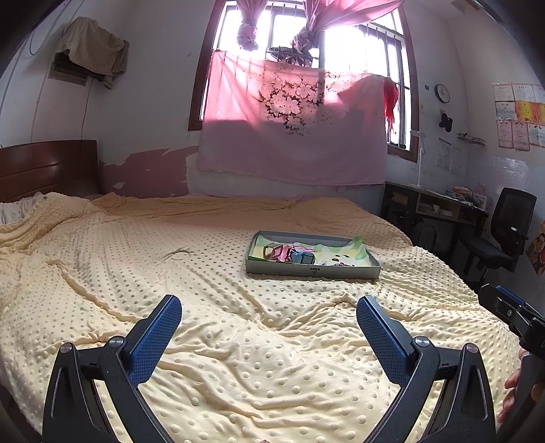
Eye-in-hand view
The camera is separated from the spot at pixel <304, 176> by 1.36 m.
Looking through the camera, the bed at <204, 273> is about 0.47 m away.
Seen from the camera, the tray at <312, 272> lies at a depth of 0.49 m.
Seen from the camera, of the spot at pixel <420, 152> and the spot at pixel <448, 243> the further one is the spot at pixel <448, 243>.
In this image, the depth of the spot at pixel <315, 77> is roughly 1.15 m.
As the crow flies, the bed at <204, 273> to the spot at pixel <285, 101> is 1.29 m.
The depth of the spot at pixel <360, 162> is 1.32 m.
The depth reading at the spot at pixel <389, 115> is 1.27 m.
